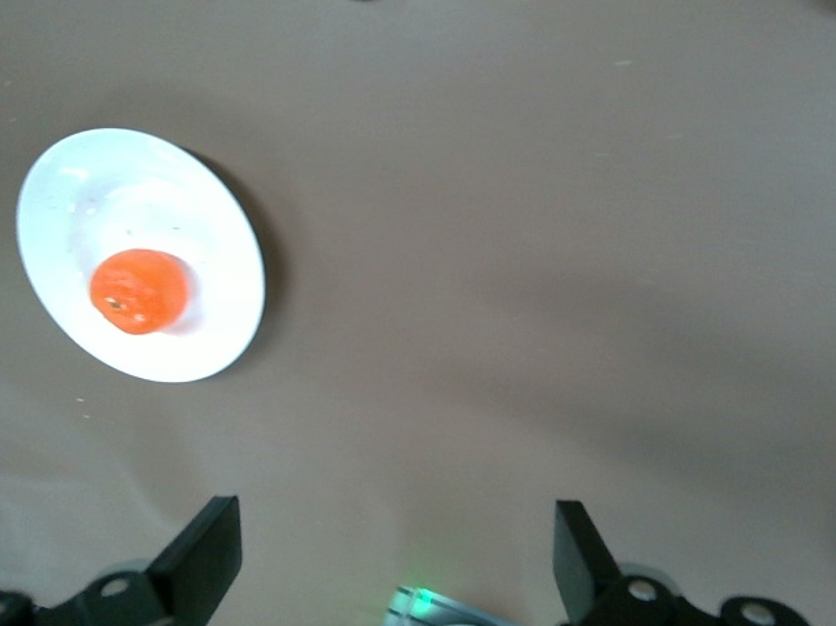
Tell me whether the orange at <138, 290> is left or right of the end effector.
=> Left.
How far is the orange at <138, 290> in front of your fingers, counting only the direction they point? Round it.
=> 29 cm.
